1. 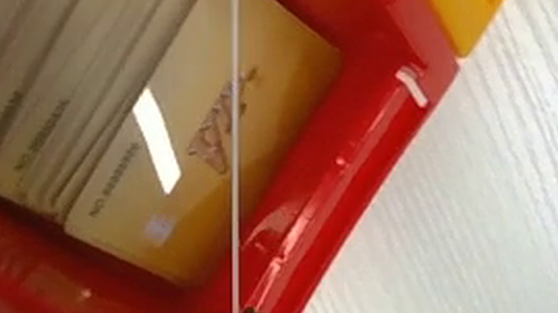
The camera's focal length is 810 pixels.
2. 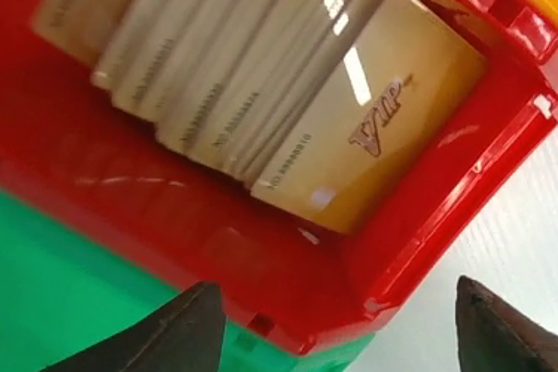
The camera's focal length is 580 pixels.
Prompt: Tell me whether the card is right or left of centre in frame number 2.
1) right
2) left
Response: 1

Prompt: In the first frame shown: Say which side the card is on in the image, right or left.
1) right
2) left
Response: 2

